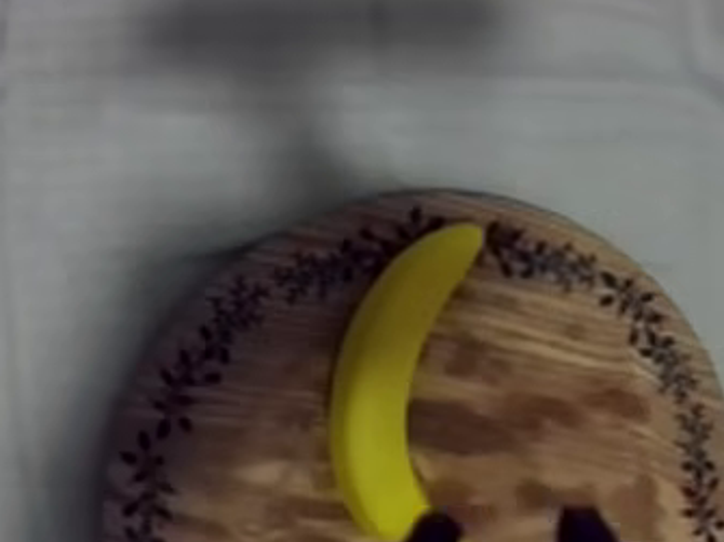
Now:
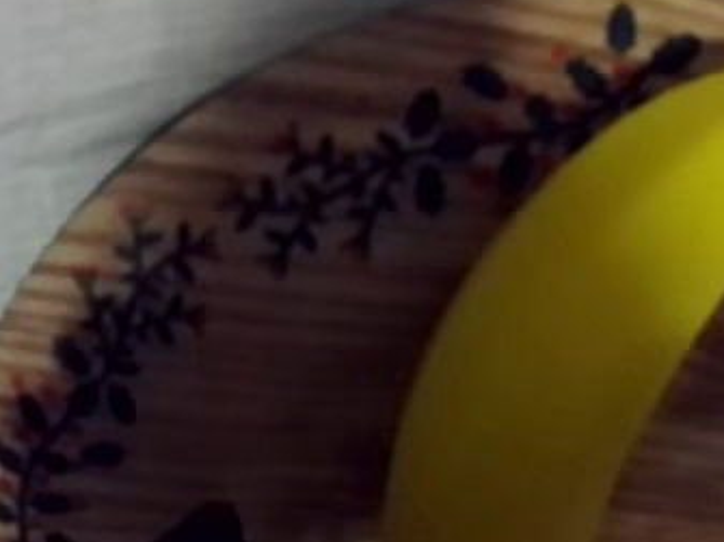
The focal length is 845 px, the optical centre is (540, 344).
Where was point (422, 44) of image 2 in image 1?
[345, 220]
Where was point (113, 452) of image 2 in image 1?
[216, 377]
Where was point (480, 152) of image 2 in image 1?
[365, 260]
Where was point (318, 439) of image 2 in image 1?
[302, 375]
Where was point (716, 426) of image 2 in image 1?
[466, 378]
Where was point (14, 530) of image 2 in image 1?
[162, 414]
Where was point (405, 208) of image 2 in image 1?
[338, 281]
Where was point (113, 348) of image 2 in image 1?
[223, 331]
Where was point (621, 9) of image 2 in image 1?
[416, 208]
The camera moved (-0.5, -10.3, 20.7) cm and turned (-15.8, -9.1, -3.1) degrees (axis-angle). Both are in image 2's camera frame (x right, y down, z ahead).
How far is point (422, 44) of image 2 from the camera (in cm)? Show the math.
In image 1: (345, 220)
Lens distortion: too large to triangulate
Depth by eye ≈ 11.7 cm
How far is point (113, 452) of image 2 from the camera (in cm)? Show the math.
In image 1: (216, 377)
Lens distortion: too large to triangulate
Depth by eye ≈ 13.0 cm
